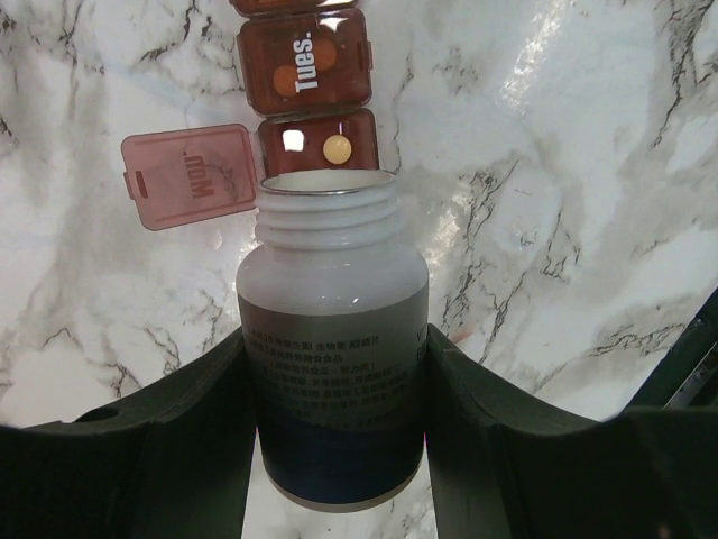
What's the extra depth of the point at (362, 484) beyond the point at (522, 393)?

roughly 2.7 centimetres

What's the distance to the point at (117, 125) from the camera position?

roughly 16.1 centimetres

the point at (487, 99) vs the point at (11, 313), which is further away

the point at (11, 313)

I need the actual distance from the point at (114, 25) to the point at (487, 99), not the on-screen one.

roughly 13.3 centimetres

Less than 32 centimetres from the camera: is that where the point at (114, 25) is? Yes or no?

yes

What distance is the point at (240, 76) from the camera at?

roughly 15.6 centimetres

